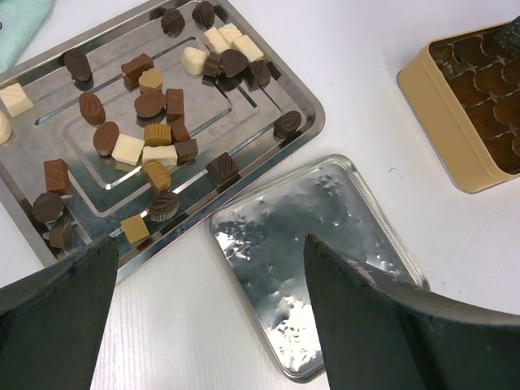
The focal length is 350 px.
(1) what's the forward distance to the chocolate at (93, 111) from the fingertips along the gripper's axis
In mm, please. Leave out the unit.
Solution: 226
(2) how much left or right till im lined up with the tray at (231, 113)
In mm, please.
Solution: 23 to the right
(3) Estimate how far the chocolate at (93, 111) sits to the left or right of the gripper tips. In mm, please.
Solution: 125 to the left
(4) Ignoring left-right and up-down, how far ahead of the fingers along the gripper's axis is the tray at (231, 113)? In mm, please. Leave out the unit.
Solution: 253
